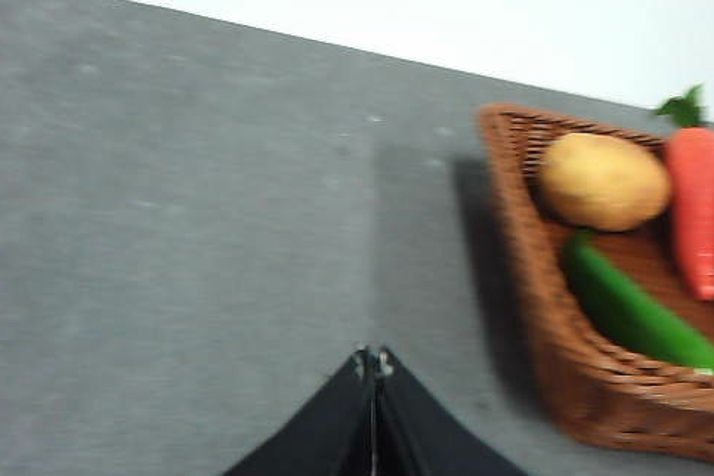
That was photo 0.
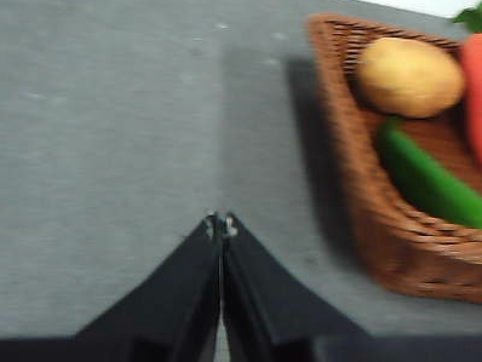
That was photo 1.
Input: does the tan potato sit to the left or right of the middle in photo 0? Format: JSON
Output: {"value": "right"}
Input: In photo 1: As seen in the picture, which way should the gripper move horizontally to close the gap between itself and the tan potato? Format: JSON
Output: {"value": "right"}
